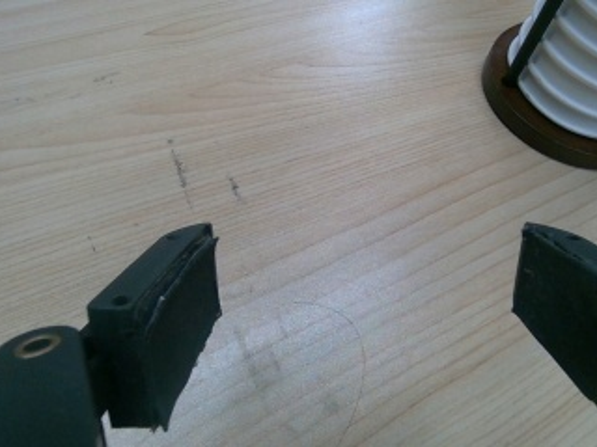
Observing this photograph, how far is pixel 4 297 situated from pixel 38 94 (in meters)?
0.109

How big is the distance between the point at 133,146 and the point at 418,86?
0.506 feet

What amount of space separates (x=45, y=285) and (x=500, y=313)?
0.184 m

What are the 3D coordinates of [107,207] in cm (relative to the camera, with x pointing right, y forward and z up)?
(-8.4, 18.3, 0.7)

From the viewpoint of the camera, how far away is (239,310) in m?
0.162

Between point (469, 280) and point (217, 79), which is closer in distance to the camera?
point (469, 280)

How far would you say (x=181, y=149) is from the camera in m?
0.199

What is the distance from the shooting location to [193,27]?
9.51 inches

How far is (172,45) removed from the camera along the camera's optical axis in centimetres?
23.4

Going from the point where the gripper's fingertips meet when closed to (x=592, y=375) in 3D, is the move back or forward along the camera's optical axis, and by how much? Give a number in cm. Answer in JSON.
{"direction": "back", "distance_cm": 4.3}

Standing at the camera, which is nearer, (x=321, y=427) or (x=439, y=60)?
(x=321, y=427)

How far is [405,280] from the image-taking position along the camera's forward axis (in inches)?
6.66

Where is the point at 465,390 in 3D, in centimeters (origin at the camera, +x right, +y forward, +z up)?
(6.3, 14.8, -6.3)

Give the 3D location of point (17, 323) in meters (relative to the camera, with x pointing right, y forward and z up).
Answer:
(-0.106, 0.159, -0.038)

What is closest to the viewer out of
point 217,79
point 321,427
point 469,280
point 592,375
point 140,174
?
point 592,375

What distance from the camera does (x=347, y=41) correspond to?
240mm

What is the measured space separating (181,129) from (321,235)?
90mm

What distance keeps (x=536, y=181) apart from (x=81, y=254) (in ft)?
0.697

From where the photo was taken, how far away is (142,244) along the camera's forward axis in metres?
0.175

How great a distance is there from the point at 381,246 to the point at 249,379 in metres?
0.077

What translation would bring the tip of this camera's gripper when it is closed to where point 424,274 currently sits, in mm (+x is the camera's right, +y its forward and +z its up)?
(37, 58, -15)

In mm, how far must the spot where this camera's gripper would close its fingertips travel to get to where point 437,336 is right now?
70

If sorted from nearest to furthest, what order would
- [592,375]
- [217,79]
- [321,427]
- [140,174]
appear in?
[592,375] < [321,427] < [140,174] < [217,79]

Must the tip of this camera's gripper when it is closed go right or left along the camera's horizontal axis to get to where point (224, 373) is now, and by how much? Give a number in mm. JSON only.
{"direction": "left", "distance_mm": 44}

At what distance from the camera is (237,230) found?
0.179 metres

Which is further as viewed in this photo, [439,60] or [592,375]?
[439,60]

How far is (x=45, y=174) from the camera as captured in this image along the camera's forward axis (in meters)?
0.191
